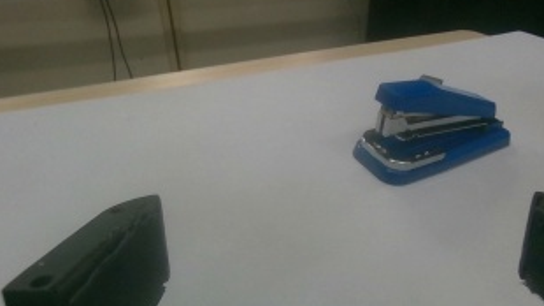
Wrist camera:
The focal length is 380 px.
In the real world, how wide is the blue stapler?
around 72 mm
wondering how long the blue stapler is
around 112 mm
